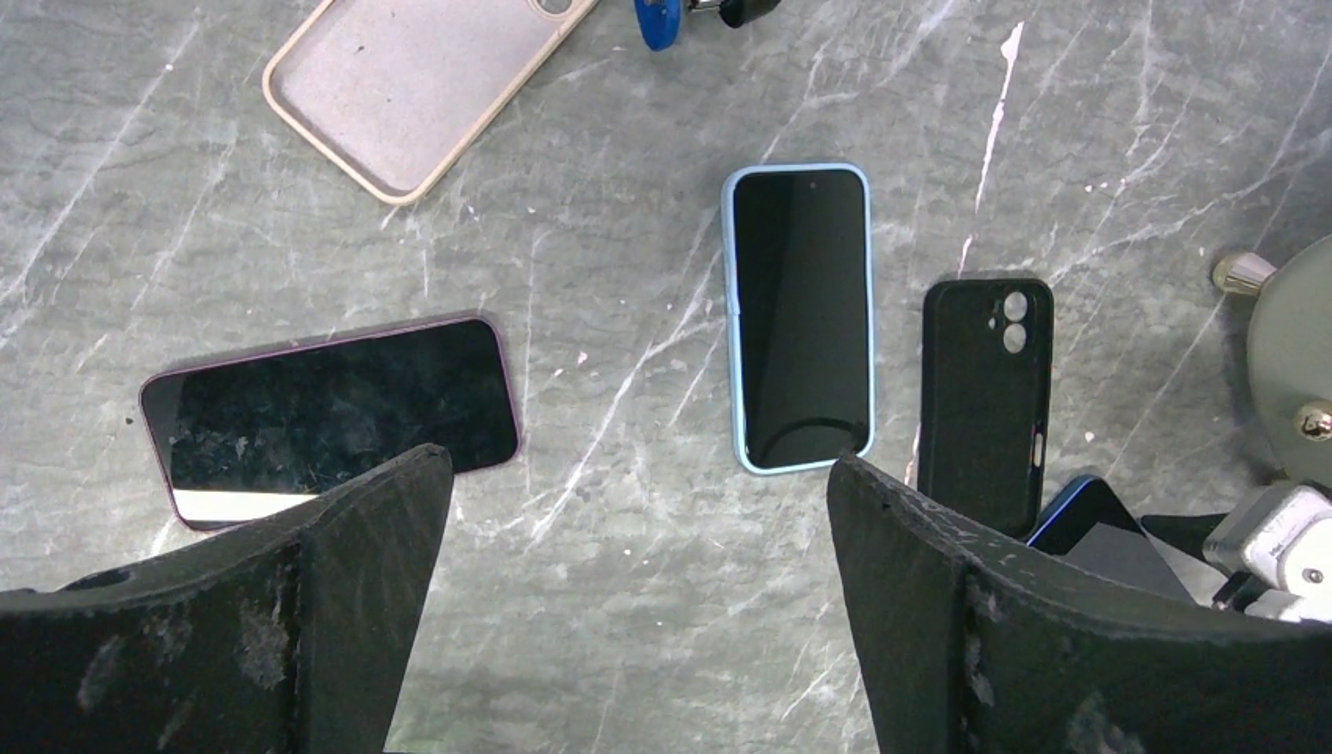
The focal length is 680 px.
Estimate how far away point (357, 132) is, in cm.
28.7
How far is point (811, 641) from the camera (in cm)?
38.0
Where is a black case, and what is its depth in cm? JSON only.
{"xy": [982, 384], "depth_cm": 37.8}
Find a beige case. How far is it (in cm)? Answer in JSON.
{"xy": [395, 74], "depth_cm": 28.7}
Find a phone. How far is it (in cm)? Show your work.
Location: (792, 204)
Edge pixels: (794, 166), (804, 469)
Apparent size = √((804 - 794)² + (469 - 166)²) = 303 px
True size ≈ 15.1 cm
Distance = focal length · true size / apparent size = 680 · 15.1 / 303 = 33.9 cm
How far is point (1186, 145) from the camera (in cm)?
39.2
